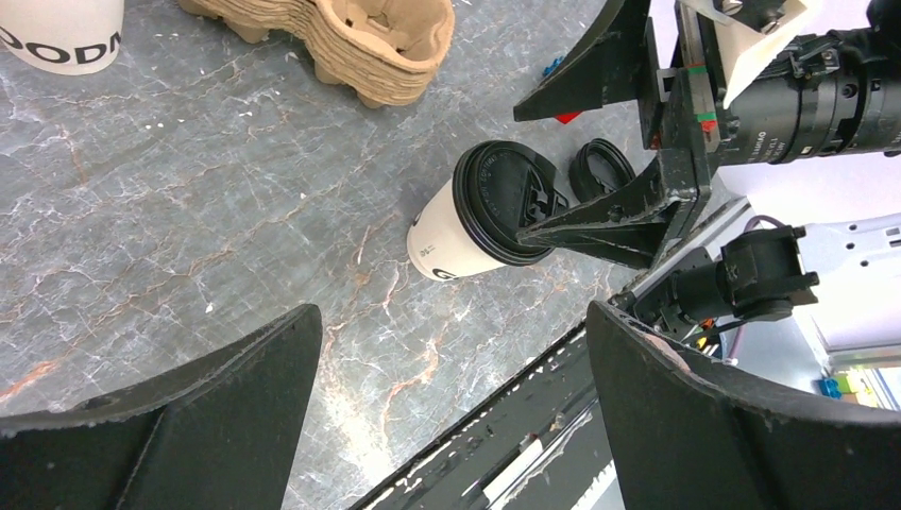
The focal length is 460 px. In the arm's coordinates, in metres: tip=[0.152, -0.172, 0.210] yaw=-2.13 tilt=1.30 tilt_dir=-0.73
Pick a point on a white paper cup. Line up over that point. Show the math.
White paper cup: at (461, 236)
Where the gripper would land: (303, 377)
Gap right in the picture ≈ 0.070 m
Gap up in the picture ≈ 0.084 m
Picture right, in the arm's axes = (cos(yaw), sin(yaw)) = (cos(-2.13), sin(-2.13)) = (-0.531, -0.848)
Picture up, in the arm's axes = (-sin(yaw), cos(yaw)) = (0.848, -0.531)
Move = gap right × picture right + gap up × picture up = 0.070 × (-0.531, -0.848) + 0.084 × (0.848, -0.531) = (0.034, -0.104) m
New position = tip + move = (0.152, -0.172) + (0.034, -0.104) = (0.186, -0.276) m
Distance to move = √(0.034² + (-0.104)²) = 0.109 m
Already lined up (within 0.02 m)? 0.109 ≥ 0.02, so no
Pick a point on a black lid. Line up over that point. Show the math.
Black lid: at (505, 197)
Where the gripper would land: (303, 377)
Gap right in the picture ≈ 0.091 m
Gap up in the picture ≈ 0.108 m
Picture right, in the arm's axes = (cos(yaw), sin(yaw)) = (cos(-2.13), sin(-2.13)) = (-0.531, -0.848)
Picture up, in the arm's axes = (-sin(yaw), cos(yaw)) = (0.848, -0.531)
Move = gap right × picture right + gap up × picture up = 0.091 × (-0.531, -0.848) + 0.108 × (0.848, -0.531) = (0.043, -0.135) m
New position = tip + move = (0.152, -0.172) + (0.043, -0.135) = (0.195, -0.307) m
Distance to move = √(0.043² + (-0.135)²) = 0.142 m
Already lined up (within 0.02 m)? 0.142 ≥ 0.02, so no
